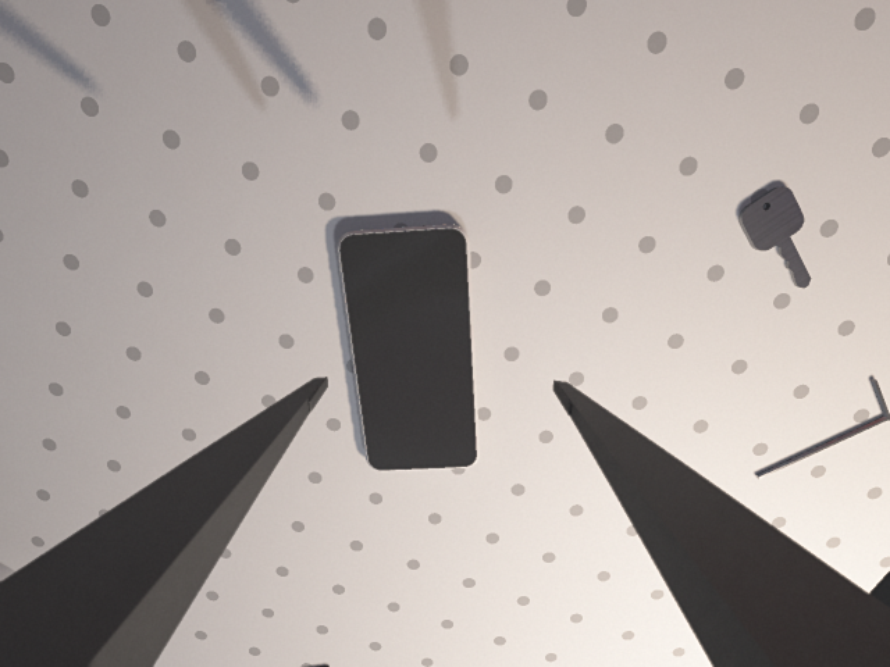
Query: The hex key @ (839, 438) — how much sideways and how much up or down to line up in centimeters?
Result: 25.2 right, 7.6 down
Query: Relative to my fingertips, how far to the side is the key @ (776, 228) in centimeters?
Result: 18.3 right
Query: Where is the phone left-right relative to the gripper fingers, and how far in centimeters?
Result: 1.7 left
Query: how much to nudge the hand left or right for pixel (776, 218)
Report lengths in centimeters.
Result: 18.2 right
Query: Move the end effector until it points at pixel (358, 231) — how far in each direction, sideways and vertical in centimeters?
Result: 4.6 left, 5.2 up
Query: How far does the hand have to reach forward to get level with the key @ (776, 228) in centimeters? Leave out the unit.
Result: 8.7
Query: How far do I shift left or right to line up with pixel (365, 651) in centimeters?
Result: 6.2 left
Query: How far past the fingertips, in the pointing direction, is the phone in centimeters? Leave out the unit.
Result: 8.7
